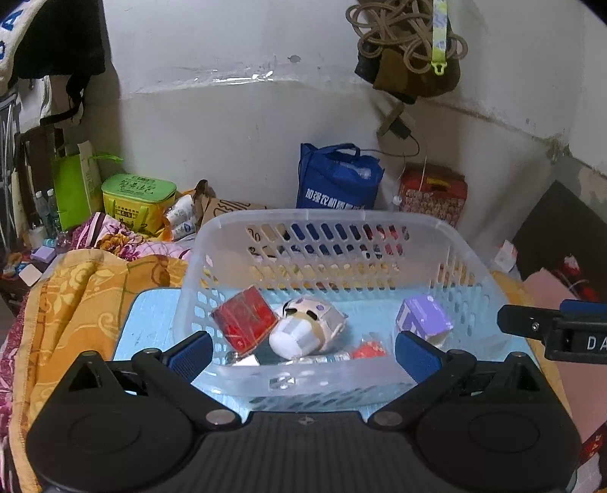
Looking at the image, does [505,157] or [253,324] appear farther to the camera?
[505,157]

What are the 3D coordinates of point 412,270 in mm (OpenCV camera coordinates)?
(144, 2, 357)

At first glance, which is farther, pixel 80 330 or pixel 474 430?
pixel 80 330

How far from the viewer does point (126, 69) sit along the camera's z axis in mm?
641

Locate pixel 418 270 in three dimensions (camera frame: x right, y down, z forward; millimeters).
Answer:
(152, 2, 351)

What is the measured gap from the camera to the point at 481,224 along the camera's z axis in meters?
1.054

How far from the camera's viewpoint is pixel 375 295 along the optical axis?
37.6 cm

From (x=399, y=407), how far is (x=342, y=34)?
0.938 m

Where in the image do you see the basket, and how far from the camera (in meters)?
[326, 222], 0.307 meters

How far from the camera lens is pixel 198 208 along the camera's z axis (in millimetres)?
957

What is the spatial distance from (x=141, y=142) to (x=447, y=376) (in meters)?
1.100

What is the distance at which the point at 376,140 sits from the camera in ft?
2.818

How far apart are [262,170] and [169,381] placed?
94.1cm

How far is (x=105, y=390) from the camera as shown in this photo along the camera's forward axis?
60mm

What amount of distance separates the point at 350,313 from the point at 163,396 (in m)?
0.308

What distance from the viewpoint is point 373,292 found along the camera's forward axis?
0.374 meters

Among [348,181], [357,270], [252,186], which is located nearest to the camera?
[357,270]

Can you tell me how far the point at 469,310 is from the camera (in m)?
0.259
